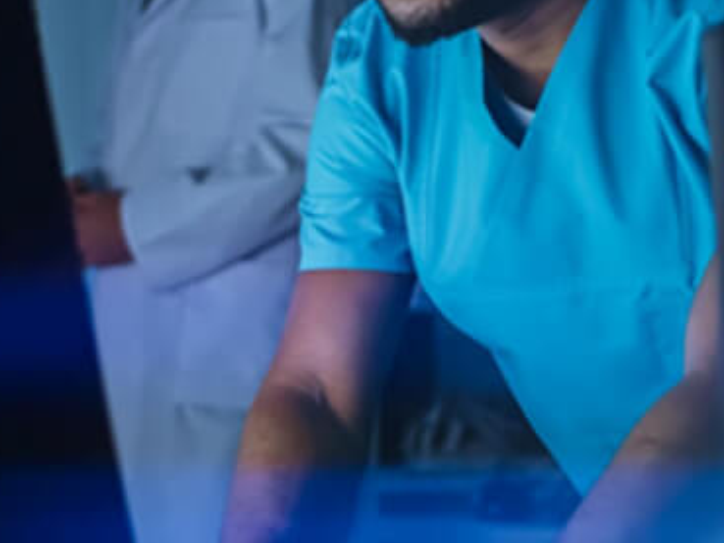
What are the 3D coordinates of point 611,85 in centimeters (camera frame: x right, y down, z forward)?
(19, -14, 129)

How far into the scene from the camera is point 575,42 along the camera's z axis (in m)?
1.31

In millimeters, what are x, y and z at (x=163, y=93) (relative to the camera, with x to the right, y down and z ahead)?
(-264, -238, 2229)

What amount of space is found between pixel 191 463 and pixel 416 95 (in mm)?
987

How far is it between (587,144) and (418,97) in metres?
0.15

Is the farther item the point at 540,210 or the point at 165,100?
the point at 165,100

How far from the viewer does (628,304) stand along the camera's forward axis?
1280 millimetres

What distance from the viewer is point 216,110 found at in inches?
84.7

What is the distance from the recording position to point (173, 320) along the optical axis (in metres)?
2.19

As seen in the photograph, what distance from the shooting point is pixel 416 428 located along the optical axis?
2.22 m

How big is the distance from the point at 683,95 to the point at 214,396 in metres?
1.03

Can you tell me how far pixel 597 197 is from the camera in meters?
1.29

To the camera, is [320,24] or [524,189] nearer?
[524,189]

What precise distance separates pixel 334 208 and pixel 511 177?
0.15 metres

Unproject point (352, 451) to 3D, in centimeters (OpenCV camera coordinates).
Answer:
(-1, 13, 125)

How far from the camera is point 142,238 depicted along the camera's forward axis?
2072 millimetres

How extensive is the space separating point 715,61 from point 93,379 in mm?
291

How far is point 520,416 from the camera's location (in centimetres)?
211

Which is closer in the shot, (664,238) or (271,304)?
(664,238)

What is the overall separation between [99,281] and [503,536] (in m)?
0.70

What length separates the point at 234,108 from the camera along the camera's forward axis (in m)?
2.13
